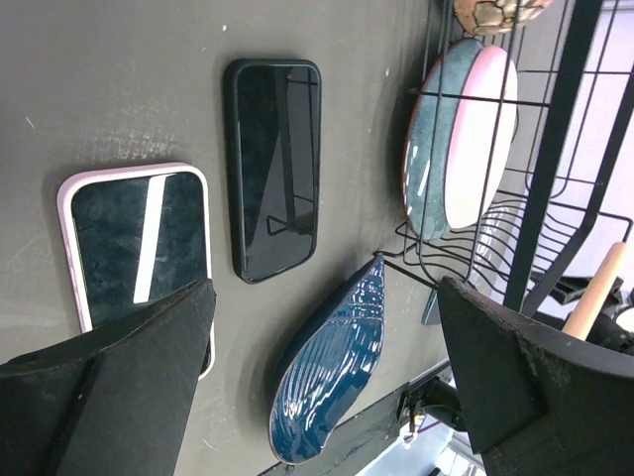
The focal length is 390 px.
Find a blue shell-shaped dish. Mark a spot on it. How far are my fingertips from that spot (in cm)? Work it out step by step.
Where the fingertips would meet: at (324, 288), depth ≈ 14.9 cm
Blue shell-shaped dish: at (329, 362), depth ≈ 37.7 cm
Forward = object depth - fingertip depth = 37.7 - 14.9 = 22.8 cm
Right of the fingertips ≈ 0.6 cm
Down from the fingertips ≈ 10.1 cm
Distance = sqrt(forward^2 + right^2 + down^2) = sqrt(22.8^2 + 0.6^2 + 10.1^2) = 24.9 cm
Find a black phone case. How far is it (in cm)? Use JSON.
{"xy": [230, 78], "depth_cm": 22.0}
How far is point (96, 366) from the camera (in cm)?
7.5
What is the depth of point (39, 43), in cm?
16.0
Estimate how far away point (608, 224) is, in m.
0.750
